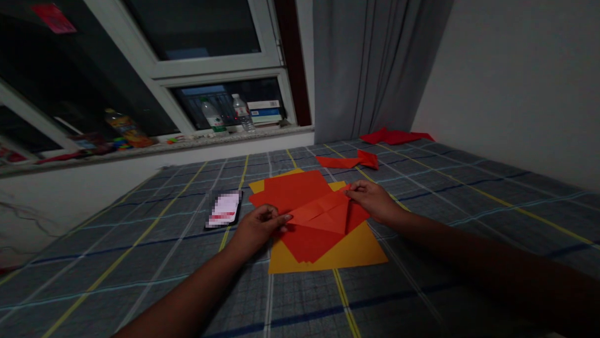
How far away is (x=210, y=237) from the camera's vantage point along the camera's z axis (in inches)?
14.71

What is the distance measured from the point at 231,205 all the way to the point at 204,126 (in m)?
0.74

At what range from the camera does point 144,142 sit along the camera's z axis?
815 millimetres

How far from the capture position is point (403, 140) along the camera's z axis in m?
0.77

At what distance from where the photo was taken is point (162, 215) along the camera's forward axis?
0.48m

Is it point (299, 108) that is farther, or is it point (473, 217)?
point (299, 108)

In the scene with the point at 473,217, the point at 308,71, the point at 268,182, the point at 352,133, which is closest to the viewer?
the point at 473,217

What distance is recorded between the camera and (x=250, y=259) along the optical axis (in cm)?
30.4

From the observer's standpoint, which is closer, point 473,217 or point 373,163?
point 473,217

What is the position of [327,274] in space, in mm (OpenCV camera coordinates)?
(46, 235, 262)

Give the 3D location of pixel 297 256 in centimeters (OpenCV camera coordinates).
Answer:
(-0.4, 22.3, 30.0)

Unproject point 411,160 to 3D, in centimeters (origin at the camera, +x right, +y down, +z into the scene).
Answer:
(42.2, -4.1, 58.6)

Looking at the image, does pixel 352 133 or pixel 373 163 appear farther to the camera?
pixel 352 133

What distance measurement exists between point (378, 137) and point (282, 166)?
0.56m

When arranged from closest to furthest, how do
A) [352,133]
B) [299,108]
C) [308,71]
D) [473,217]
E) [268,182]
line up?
[473,217], [268,182], [308,71], [299,108], [352,133]

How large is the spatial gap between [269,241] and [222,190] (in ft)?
1.06

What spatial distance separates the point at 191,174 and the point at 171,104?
47.3 cm

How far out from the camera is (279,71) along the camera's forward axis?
77.0 cm

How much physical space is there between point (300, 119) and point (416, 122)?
0.63m

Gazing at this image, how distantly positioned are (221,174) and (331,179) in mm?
469

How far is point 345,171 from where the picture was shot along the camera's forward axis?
0.58 meters

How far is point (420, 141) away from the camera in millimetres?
741

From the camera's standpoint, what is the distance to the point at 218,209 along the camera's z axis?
18.26 inches
